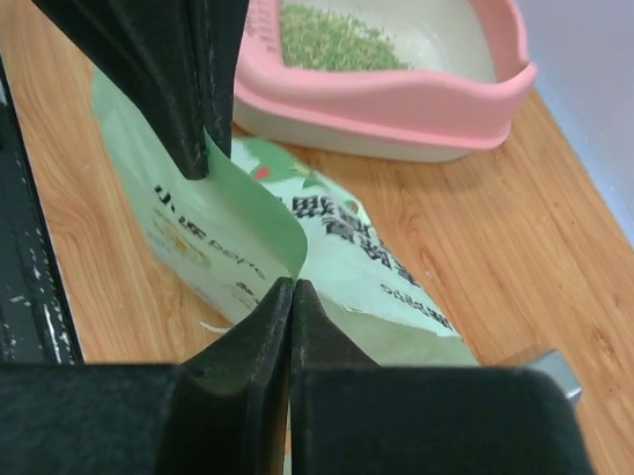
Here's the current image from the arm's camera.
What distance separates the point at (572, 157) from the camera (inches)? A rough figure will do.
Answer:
Its depth is about 27 inches.
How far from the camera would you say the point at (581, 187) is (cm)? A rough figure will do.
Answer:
The camera is 66 centimeters from the point at (581, 187).
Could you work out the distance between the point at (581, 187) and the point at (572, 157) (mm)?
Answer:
Straight line: 52 millimeters.
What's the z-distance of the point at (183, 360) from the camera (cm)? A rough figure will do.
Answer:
Somewhere near 39 centimeters.
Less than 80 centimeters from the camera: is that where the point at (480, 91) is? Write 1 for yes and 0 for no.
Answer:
1
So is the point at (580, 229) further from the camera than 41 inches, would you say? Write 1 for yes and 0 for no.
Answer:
0
